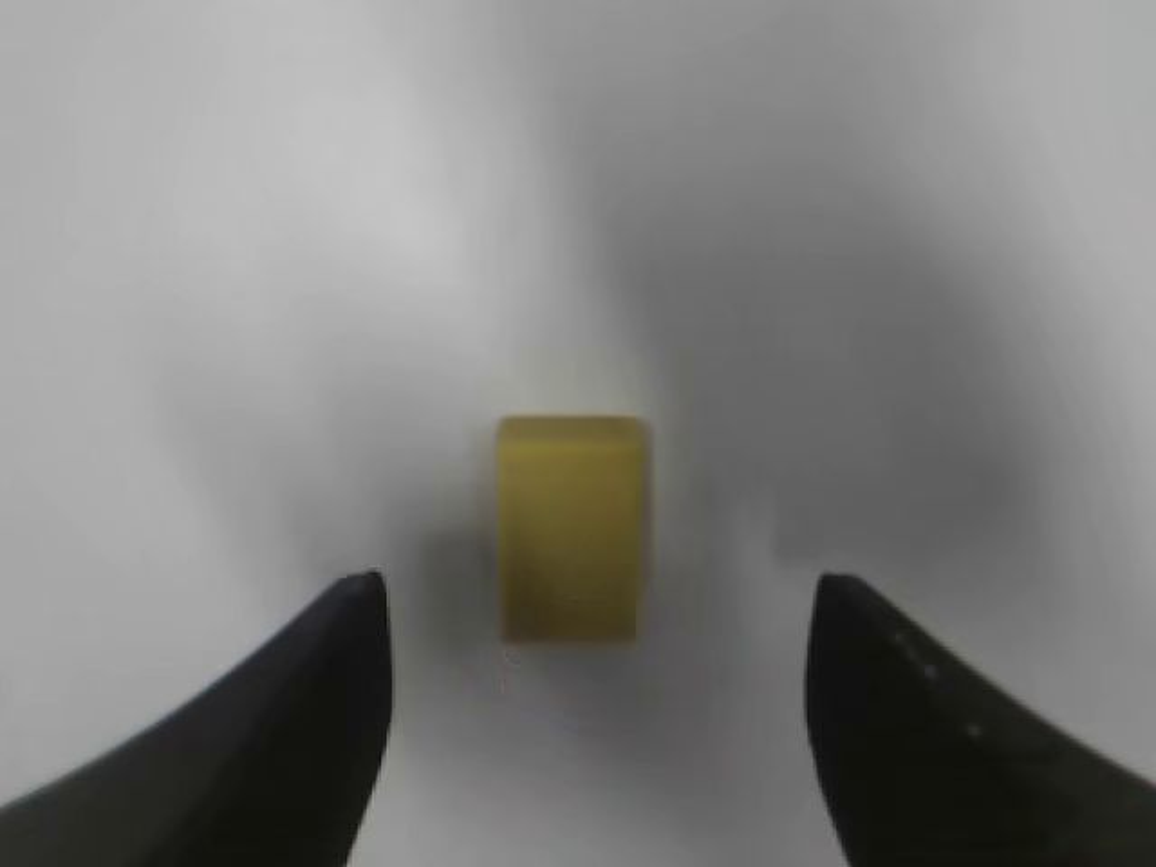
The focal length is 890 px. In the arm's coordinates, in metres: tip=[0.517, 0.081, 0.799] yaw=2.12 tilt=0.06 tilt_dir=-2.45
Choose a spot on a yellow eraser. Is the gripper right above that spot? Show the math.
Yellow eraser: at (573, 524)
Spot straight below the gripper: (596, 610)
Offset right in the image ~ -0.004 m
Offset up in the image ~ 0.014 m
Image right, in the arm's axes = (cos(yaw), sin(yaw)) = (cos(2.12), sin(2.12)) = (-0.522, 0.853)
Image up, in the arm's axes = (-sin(yaw), cos(yaw)) = (-0.853, -0.522)
Move = offset right * image right + offset up * image up = -0.004 * (-0.522, 0.853) + 0.014 * (-0.853, -0.522) = (-0.010, -0.011) m
Target = tip + move = (0.517, 0.081) + (-0.010, -0.011) = (0.507, 0.070) m
Distance to move = sqrt((-0.010)**2 + (-0.011)**2) = 0.015 m
Lined up (within 0.02 m)? 0.015 < 0.02, so yes
